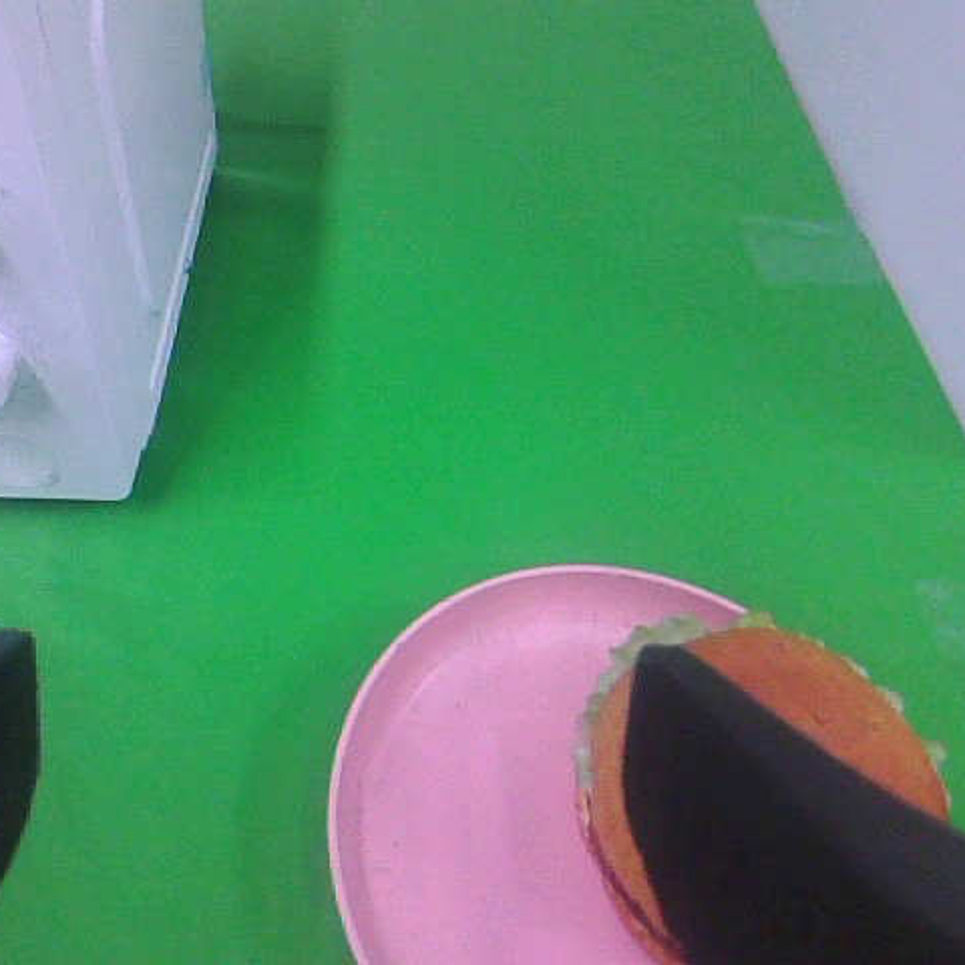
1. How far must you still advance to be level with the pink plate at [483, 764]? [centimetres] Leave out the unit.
20.9
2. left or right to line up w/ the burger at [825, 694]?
right
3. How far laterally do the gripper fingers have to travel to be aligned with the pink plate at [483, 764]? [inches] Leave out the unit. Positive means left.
-2.3
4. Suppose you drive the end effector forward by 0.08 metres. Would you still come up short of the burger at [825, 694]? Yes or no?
Yes
